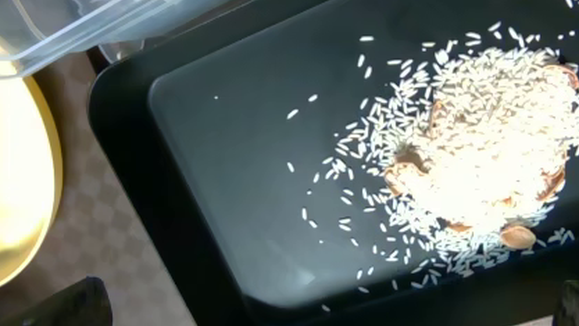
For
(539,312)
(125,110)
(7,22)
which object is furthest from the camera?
(125,110)

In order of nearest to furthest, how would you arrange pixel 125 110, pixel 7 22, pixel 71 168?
1. pixel 7 22
2. pixel 125 110
3. pixel 71 168

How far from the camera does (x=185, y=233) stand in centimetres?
25.9

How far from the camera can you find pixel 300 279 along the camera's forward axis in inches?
10.63

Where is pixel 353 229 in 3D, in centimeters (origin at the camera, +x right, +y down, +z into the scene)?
(3.7, 3.8, 25.5)

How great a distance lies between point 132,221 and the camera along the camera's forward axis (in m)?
0.280

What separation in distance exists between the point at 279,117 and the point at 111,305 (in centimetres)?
16.8

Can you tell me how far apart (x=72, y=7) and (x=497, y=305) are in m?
0.271

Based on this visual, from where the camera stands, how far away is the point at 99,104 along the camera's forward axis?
223mm

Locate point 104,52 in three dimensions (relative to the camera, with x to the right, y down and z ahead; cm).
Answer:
(-9.7, -5.9, 24.4)

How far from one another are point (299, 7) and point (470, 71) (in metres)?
0.091

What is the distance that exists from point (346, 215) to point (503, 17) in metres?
0.131

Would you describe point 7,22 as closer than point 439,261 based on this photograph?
Yes

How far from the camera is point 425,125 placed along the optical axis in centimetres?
22.8

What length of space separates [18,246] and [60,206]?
0.132 ft

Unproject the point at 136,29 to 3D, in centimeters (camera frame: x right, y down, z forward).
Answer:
(-5.9, -5.2, 17.9)

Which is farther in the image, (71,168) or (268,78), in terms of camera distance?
(71,168)

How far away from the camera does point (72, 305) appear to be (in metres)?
0.087

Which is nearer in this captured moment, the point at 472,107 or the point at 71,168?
the point at 472,107

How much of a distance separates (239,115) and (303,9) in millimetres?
66

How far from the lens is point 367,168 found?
0.795ft

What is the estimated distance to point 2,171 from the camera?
287mm

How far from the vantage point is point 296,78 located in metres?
0.237
